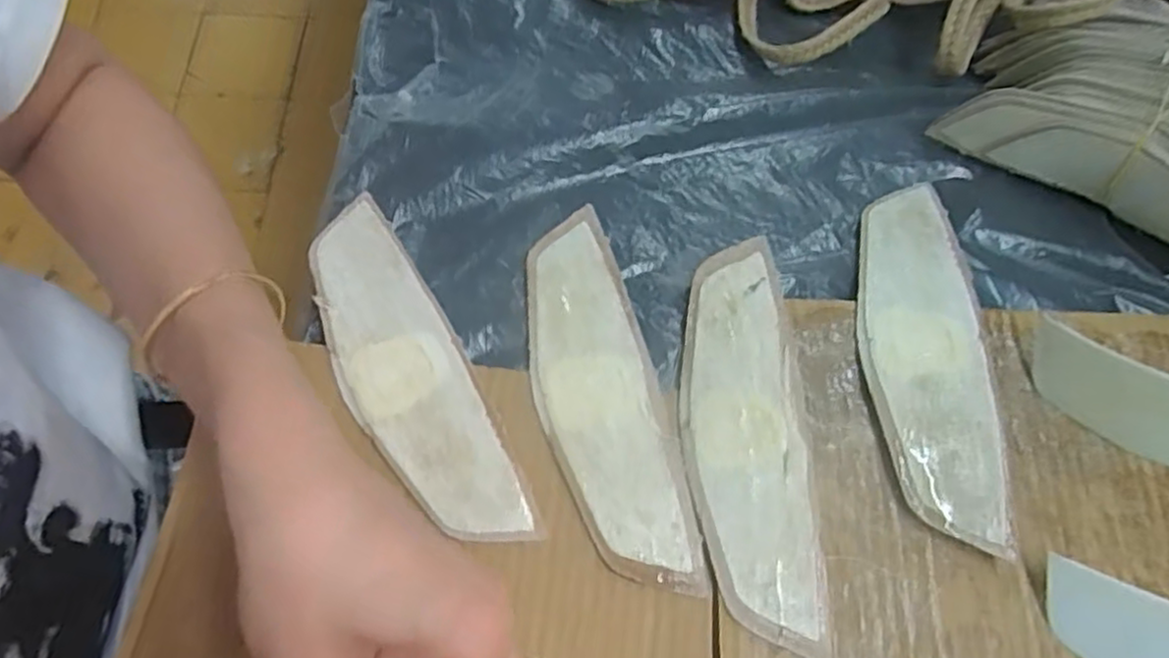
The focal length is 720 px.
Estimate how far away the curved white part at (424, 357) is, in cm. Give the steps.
Edges: (345, 207), (497, 541)
Physical size ≈ 16.0 cm
Size in pixels = √((497 - 345)² + (541 - 207)²) = 367 px
Depth = focal length · physical size / size in pixels = 720 · 16.0 / 367 = 31.4 cm
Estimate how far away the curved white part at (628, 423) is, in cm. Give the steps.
Edges: (571, 214), (697, 596)
Physical size ≈ 17.5 cm
Size in pixels = √((697 - 571)² + (596 - 214)²) = 402 px
Depth = focal length · physical size / size in pixels = 720 · 17.5 / 402 = 31.3 cm
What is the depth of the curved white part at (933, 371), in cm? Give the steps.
Edges: (912, 186), (983, 551)
Physical size ≈ 16.3 cm
Size in pixels = √((983 - 912)² + (551 - 186)²) = 372 px
Depth = focal length · physical size / size in pixels = 720 · 16.3 / 372 = 31.5 cm
